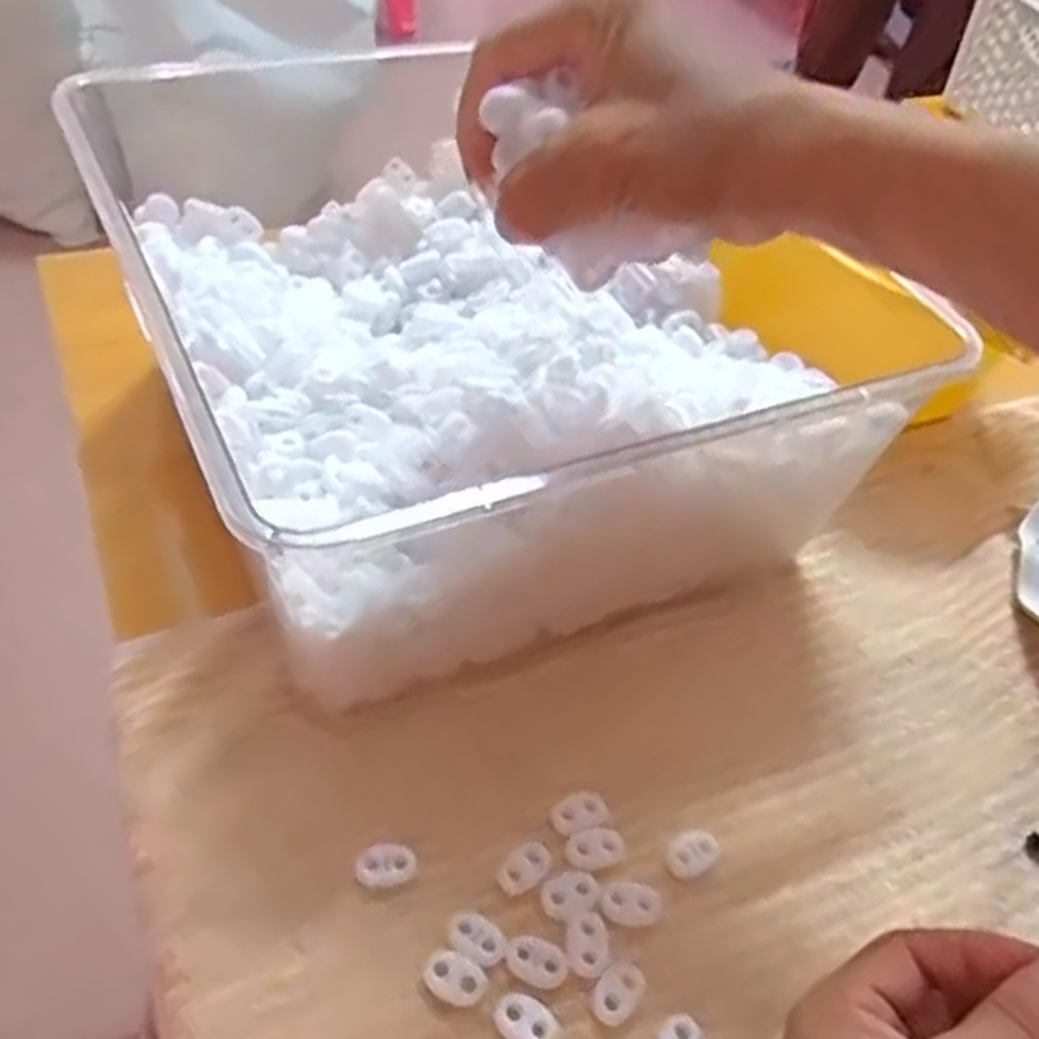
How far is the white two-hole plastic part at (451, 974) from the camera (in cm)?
34.8
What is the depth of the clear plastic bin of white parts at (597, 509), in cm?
45.4
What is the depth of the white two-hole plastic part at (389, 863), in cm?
36.9
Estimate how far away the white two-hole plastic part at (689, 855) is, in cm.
38.6
